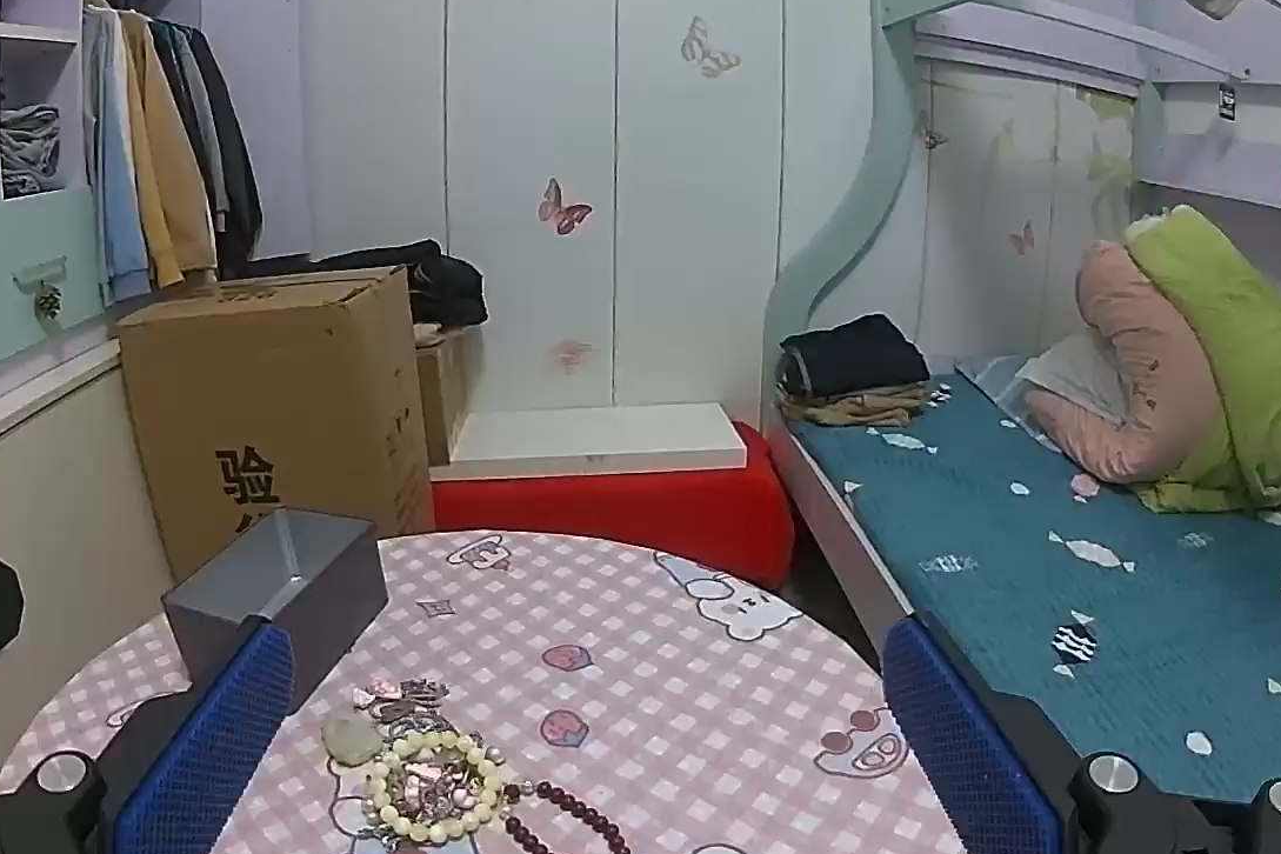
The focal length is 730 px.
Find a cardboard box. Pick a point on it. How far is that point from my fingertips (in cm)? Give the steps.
Where the fingertips would meet: pixel (602, 617), depth ≈ 12.9 cm
Cardboard box: pixel (445, 364), depth ≈ 151.7 cm
Ahead = object depth - fingertip depth = 151.7 - 12.9 = 138.8 cm
Right of the fingertips ≈ -32.1 cm
Down from the fingertips ≈ -14.8 cm
Straight-line distance = sqrt(ahead^2 + right^2 + down^2) = sqrt(138.8^2 + (-32.1)^2 + (-14.8)^2) = 143.2 cm
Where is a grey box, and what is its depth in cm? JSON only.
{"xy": [307, 571], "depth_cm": 43.5}
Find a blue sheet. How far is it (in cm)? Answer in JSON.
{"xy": [1085, 571], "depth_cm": 95.7}
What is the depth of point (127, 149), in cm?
104.0
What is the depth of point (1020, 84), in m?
1.54
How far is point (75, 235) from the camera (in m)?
1.00
